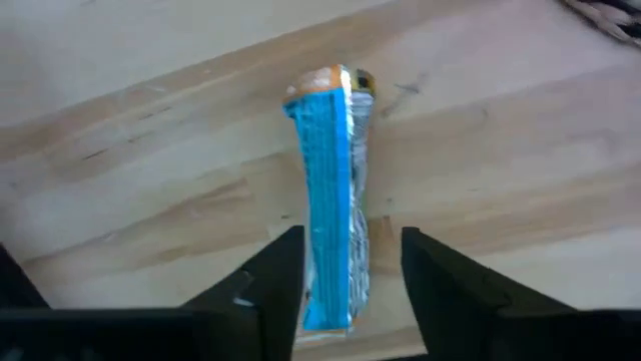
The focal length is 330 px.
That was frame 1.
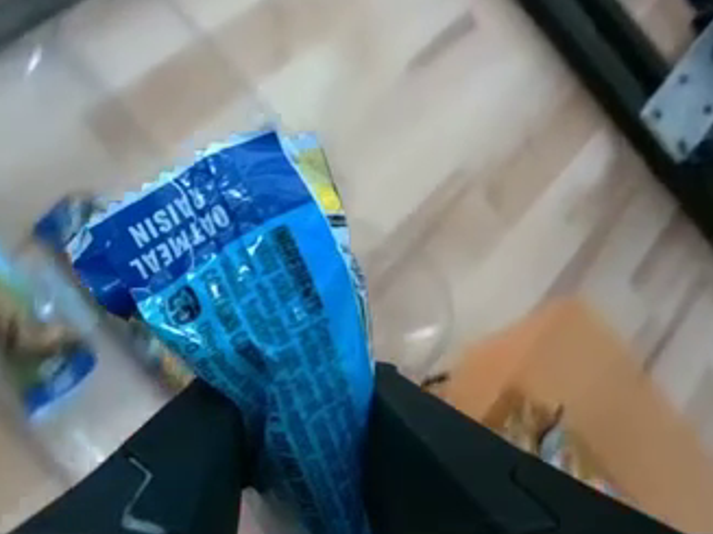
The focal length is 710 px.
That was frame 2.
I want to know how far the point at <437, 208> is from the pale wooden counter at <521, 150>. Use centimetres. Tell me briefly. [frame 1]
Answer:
Close to 4.4 centimeters.
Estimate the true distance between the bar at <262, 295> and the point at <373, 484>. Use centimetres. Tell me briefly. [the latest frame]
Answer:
About 3.1 centimeters, straight-line.
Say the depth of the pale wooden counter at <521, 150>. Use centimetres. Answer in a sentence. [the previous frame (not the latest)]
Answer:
The depth is 14.1 centimeters.
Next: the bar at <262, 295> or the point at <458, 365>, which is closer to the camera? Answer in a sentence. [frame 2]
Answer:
The bar at <262, 295> is the nearer one.
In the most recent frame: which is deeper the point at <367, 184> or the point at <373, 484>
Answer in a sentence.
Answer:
My answer is the point at <367, 184>.
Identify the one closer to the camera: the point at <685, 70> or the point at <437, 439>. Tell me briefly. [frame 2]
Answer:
The point at <437, 439>, by the look of it.
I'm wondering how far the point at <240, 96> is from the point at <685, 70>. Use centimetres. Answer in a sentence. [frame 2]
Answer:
The distance is about 37.9 centimeters.
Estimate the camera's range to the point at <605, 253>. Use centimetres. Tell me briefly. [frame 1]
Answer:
Estimated at 15.9 centimeters.
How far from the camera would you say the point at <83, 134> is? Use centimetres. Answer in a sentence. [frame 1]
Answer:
Its depth is about 15.2 centimeters.
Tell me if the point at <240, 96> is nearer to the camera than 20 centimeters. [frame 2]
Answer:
No
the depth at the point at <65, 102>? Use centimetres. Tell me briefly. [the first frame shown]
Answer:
Estimated at 14.6 centimeters.
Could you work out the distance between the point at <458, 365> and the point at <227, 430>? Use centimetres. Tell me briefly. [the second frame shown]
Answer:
roughly 36.3 centimeters
